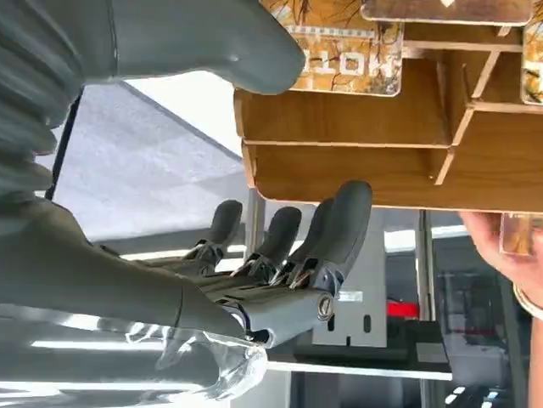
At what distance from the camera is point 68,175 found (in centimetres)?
259.9

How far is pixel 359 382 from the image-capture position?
4302 mm

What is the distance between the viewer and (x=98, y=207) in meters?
3.234

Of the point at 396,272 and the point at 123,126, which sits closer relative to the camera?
the point at 123,126

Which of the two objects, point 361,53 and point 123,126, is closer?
point 361,53

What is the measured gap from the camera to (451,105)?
0.565 feet

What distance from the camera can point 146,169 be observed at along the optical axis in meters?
2.426

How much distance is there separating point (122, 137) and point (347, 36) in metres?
2.098

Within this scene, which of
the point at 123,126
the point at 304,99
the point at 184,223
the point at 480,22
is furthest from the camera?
the point at 184,223

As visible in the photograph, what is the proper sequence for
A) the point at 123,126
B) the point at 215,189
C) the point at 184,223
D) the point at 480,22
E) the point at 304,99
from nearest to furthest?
the point at 480,22, the point at 304,99, the point at 123,126, the point at 215,189, the point at 184,223

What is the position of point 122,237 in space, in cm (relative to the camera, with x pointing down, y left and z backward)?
(37.4, 164.8, -419.7)

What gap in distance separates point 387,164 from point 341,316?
903 mm

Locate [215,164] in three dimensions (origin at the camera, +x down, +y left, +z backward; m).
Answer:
(-0.241, 0.340, -2.275)

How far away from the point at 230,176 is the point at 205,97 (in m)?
2.076

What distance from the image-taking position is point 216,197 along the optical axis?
2.809 meters

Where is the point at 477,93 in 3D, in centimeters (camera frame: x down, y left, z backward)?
(-4.9, -9.1, -15.5)

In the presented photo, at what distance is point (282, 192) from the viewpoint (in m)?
0.216

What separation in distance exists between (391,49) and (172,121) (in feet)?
5.992

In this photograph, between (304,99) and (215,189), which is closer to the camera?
(304,99)

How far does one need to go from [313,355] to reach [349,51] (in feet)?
3.266

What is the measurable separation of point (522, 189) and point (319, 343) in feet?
3.011

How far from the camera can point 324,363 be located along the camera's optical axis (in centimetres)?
98.2

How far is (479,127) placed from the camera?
0.671 ft
